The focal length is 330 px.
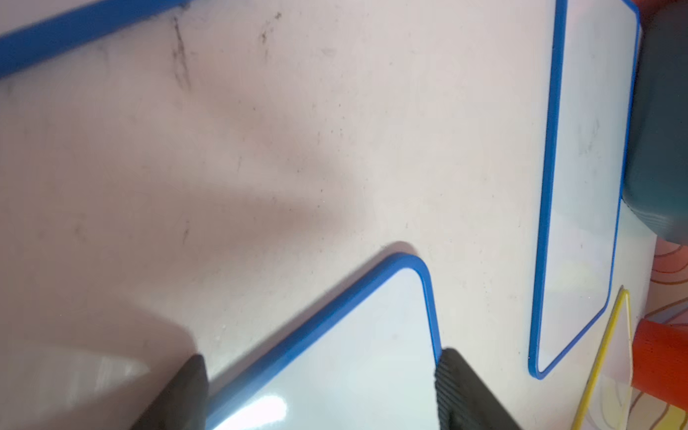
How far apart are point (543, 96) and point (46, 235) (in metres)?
0.274

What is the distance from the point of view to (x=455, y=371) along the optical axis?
9.1 cm

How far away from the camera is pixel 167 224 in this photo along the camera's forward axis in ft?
0.274

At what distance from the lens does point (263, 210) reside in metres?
0.102

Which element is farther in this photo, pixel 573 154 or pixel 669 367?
pixel 669 367

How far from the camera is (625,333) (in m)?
0.527

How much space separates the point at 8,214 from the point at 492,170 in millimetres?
208

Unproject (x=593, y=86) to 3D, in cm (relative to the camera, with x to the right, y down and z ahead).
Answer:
(20.8, -10.2, 29.5)

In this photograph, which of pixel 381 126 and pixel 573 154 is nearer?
pixel 381 126

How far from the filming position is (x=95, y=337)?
0.077 m

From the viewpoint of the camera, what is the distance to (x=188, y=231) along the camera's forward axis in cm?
8.8

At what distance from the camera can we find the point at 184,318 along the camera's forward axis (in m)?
0.091

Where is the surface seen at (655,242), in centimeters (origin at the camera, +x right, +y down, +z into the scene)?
(52.5, 4.0, 62.6)

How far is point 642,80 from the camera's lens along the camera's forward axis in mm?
387

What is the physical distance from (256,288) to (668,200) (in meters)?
0.448

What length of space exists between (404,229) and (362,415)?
0.077 meters

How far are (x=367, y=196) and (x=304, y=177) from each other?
0.104 feet

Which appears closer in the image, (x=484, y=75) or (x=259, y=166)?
(x=259, y=166)

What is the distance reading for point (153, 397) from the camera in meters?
0.089

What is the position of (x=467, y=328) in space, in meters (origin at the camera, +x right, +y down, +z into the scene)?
(0.070, 0.061, 0.206)

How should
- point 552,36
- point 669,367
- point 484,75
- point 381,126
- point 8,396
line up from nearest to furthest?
1. point 8,396
2. point 381,126
3. point 484,75
4. point 552,36
5. point 669,367

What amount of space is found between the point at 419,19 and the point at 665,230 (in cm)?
52.5

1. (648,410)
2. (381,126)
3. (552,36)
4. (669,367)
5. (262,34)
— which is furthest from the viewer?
(648,410)
